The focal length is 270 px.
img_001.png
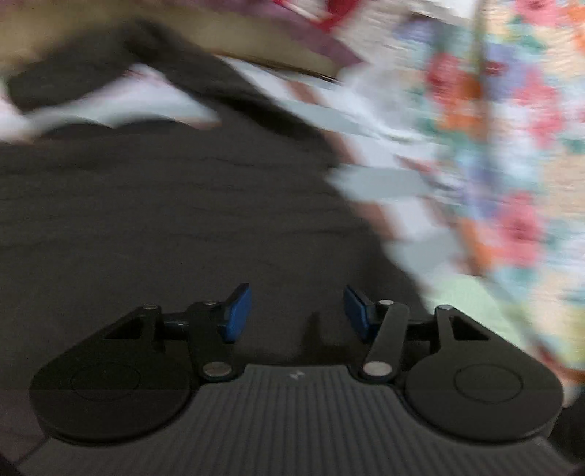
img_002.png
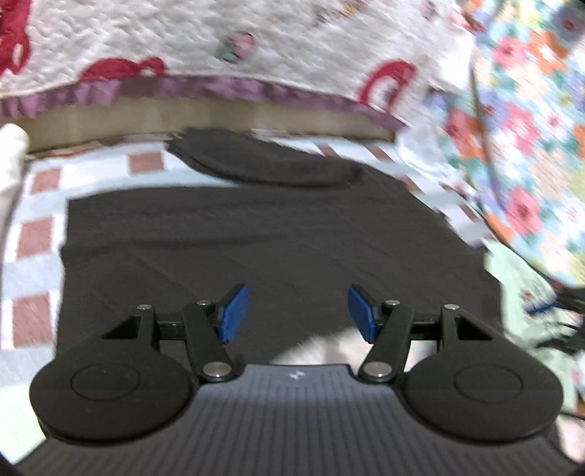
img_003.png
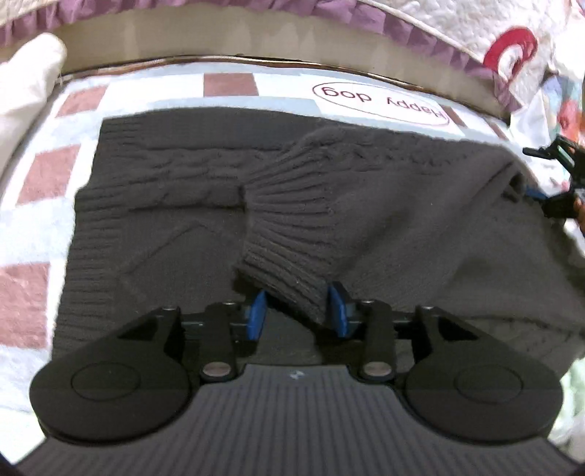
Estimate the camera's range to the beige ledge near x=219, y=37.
about 323 millimeters
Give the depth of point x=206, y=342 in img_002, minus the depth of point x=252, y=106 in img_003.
-214 millimeters
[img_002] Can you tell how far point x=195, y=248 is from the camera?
about 352 millimeters
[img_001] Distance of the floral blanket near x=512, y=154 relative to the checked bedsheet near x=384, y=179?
about 310 millimeters
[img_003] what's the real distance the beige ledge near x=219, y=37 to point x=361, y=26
about 217 millimeters
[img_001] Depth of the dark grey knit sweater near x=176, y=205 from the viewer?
about 202 millimeters
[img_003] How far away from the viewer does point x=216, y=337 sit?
about 75 millimeters
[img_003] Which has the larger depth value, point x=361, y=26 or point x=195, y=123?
point x=361, y=26
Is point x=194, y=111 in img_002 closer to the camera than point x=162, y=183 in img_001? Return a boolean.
false
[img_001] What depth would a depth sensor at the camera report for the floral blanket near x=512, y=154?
about 405 millimeters
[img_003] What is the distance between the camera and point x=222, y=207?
about 191 millimeters
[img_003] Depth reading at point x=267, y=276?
about 140 millimeters
